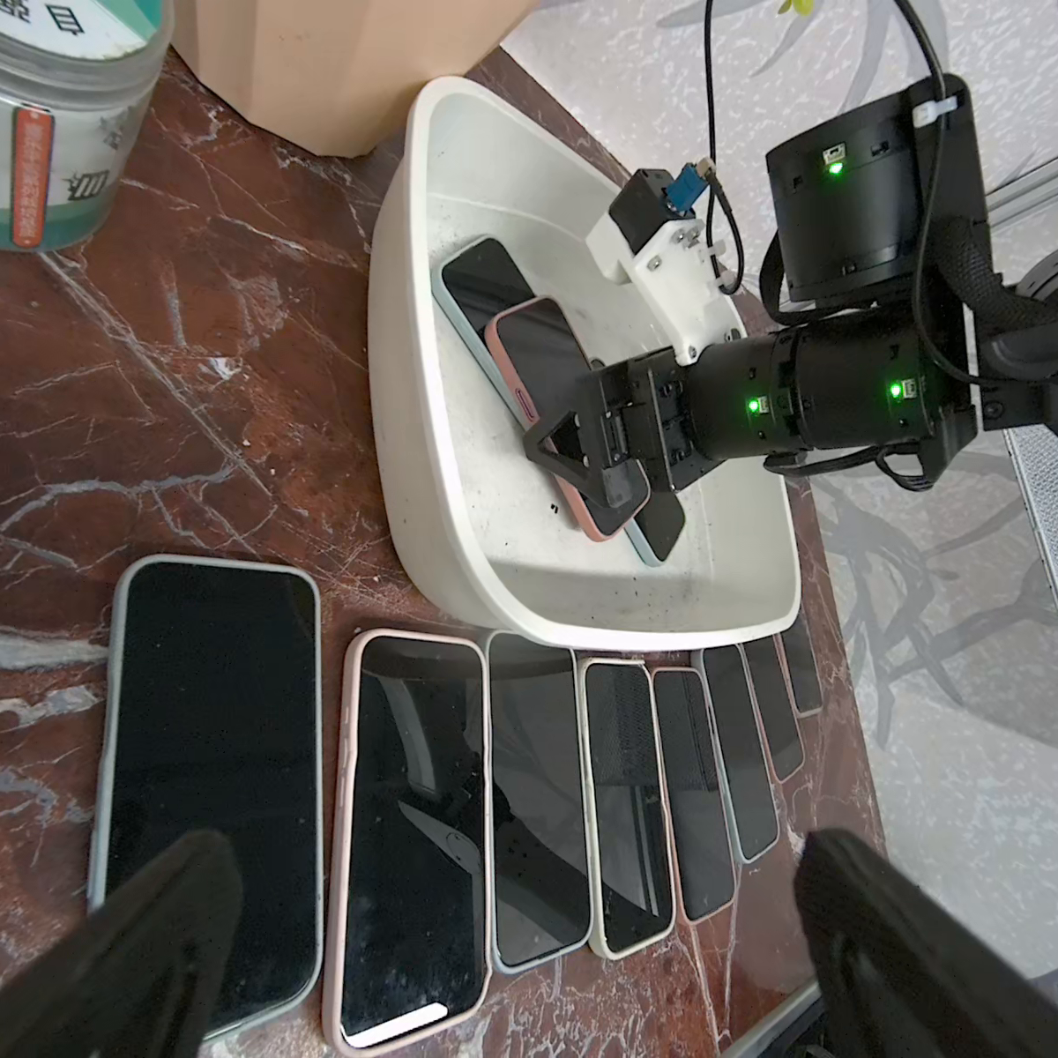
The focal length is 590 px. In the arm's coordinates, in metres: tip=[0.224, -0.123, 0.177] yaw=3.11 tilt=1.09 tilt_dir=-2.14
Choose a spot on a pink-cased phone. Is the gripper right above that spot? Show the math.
Pink-cased phone: pixel (356, 648)
Going straight down, the gripper lands at: (180, 825)
Error right in the image ≈ 0.058 m
Error up in the image ≈ 0.064 m
Image right, in the arm's axes = (cos(yaw), sin(yaw)) = (cos(3.11), sin(3.11)) = (-1.000, 0.032)
Image up, in the arm's axes = (-sin(yaw), cos(yaw)) = (-0.032, -1.000)
Move = error right × image right + error up × image up = 0.058 × (-1.000, 0.032) + 0.064 × (-0.032, -1.000) = (-0.060, -0.062) m
Target = tip + move = (0.224, -0.123) + (-0.060, -0.062) = (0.164, -0.185) m
Length of the move = √((-0.060)² + (-0.062)²) = 0.086 m
Lined up (within 0.02 m)? 0.086 ≥ 0.02, so no
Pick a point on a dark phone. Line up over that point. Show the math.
Dark phone: pixel (680, 692)
Going straight down, the gripper lands at: (180, 825)
Error right in the image ≈ 0.319 m
Error up in the image ≈ 0.071 m
Image right, in the arm's axes = (cos(yaw), sin(yaw)) = (cos(3.11), sin(3.11)) = (-1.000, 0.032)
Image up, in the arm's axes = (-sin(yaw), cos(yaw)) = (-0.032, -1.000)
Move = error right × image right + error up × image up = 0.319 × (-1.000, 0.032) + 0.071 × (-0.032, -1.000) = (-0.321, -0.061) m
Target = tip + move = (0.224, -0.123) + (-0.321, -0.061) = (-0.097, -0.184) m
Length of the move = √((-0.321)² + (-0.061)²) = 0.327 m
Lined up already (within 0.02 m)? 0.327 ≥ 0.02, so no
